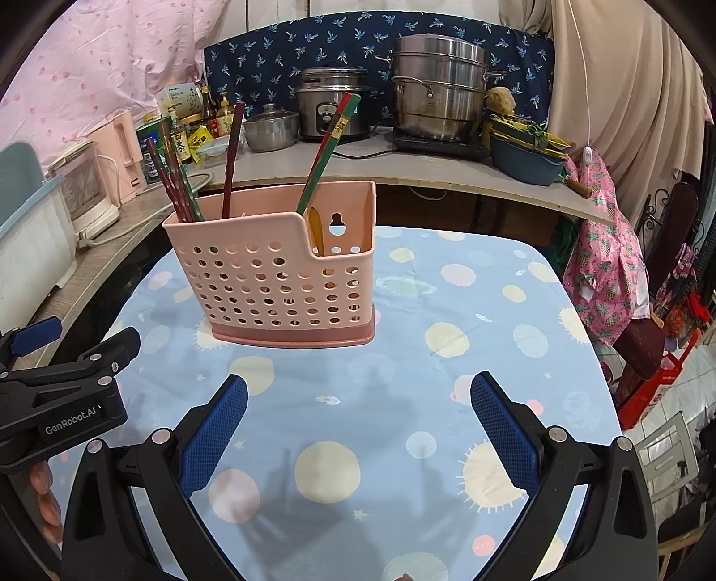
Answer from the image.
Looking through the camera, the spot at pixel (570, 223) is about 65.2cm away.
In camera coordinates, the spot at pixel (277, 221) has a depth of 18.6cm.
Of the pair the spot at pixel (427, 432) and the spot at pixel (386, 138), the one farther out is the spot at pixel (386, 138).
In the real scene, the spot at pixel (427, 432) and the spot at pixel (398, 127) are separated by 80.6cm, point to point.
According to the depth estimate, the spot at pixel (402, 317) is 30.4cm from the camera.
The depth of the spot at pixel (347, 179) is 55.4cm.
